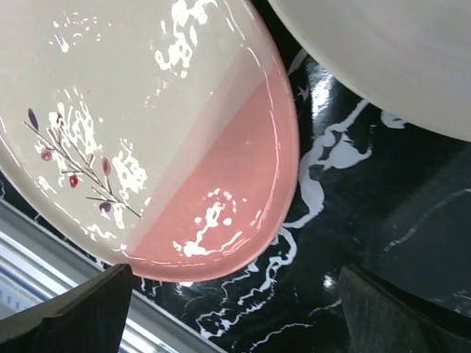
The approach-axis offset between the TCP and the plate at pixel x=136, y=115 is 3 inches.
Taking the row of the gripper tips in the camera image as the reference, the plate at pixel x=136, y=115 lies above it.
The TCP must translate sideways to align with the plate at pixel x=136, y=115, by 2 inches to the left.
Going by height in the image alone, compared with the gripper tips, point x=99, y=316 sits lower.
